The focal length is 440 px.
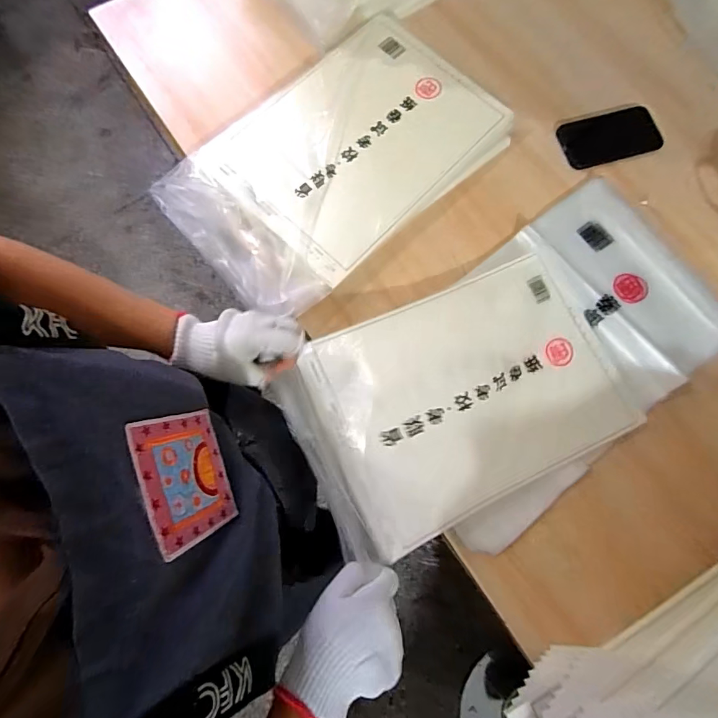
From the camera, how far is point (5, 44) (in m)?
1.682

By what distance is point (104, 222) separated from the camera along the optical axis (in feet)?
4.951

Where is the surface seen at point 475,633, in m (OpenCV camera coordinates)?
(0.325, 0.766, 1.217)

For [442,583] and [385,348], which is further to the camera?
[442,583]

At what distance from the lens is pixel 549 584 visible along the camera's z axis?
1.738 feet

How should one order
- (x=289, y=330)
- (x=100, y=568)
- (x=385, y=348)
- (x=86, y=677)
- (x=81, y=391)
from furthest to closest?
(x=385, y=348), (x=289, y=330), (x=81, y=391), (x=100, y=568), (x=86, y=677)

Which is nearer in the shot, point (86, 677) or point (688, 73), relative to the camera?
point (86, 677)

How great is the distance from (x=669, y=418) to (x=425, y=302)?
13.87 inches

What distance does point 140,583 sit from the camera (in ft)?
0.744

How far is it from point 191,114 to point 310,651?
715 mm

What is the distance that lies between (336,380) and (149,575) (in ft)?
1.007

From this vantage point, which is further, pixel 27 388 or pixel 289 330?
pixel 289 330

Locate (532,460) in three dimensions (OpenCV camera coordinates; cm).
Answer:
(21.0, 12.3, 52.9)

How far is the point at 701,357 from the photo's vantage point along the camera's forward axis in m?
0.583

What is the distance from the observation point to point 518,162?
64.7 centimetres

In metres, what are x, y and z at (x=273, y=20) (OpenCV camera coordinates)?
(-0.139, -0.548, 0.708)

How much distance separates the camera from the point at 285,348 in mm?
441

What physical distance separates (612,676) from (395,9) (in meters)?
0.910

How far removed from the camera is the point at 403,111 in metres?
0.634

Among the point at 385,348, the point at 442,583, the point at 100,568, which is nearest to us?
the point at 100,568

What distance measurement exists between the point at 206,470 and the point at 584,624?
48.7 centimetres

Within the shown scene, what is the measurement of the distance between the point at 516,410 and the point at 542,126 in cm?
43.9

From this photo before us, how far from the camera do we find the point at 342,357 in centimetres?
52.0
